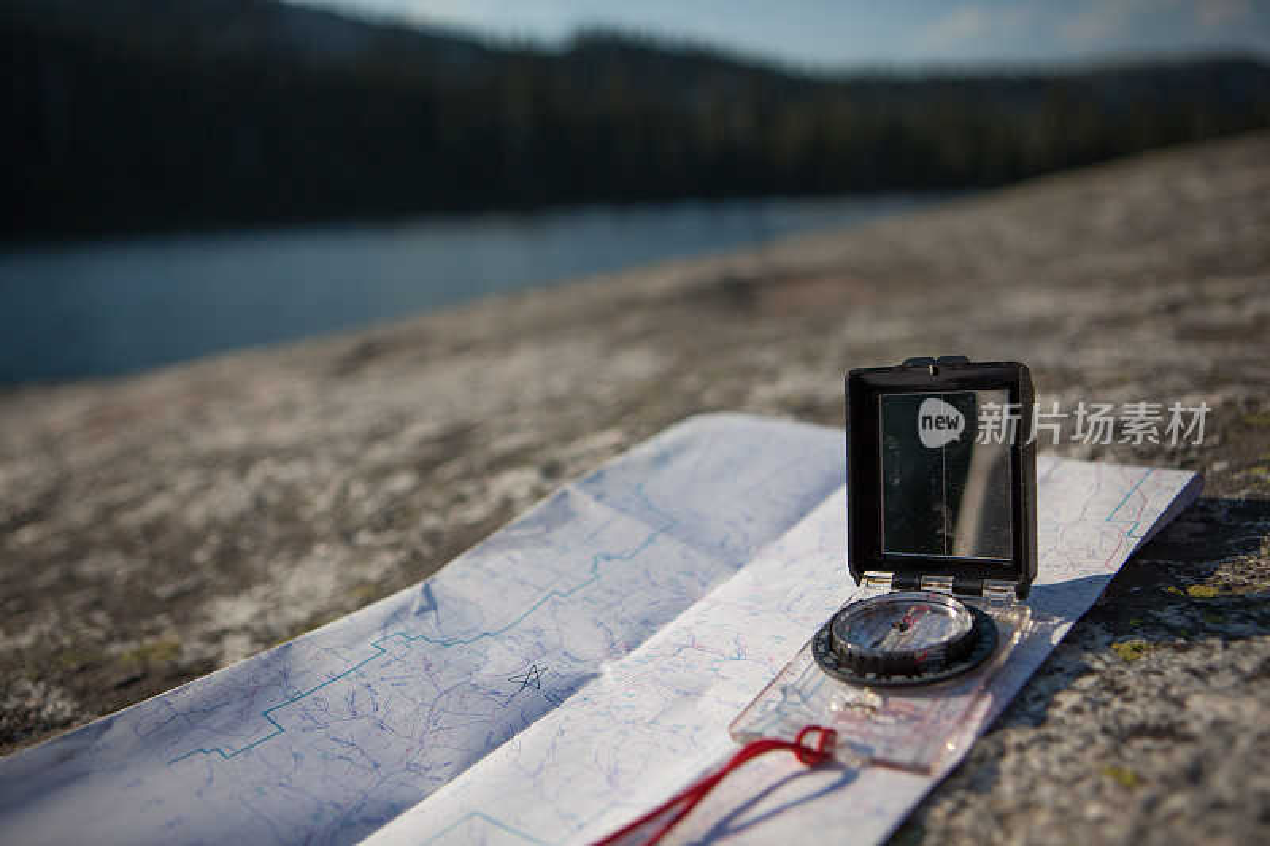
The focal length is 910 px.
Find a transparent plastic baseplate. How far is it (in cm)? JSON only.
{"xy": [885, 708], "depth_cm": 26.5}
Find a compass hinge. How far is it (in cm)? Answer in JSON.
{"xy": [939, 586], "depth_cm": 31.2}
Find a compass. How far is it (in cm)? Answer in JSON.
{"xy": [904, 640], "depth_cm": 28.3}
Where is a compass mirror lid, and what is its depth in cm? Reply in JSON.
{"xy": [942, 473], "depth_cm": 31.8}
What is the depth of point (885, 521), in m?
0.327
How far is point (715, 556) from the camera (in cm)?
40.0
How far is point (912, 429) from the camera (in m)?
0.325
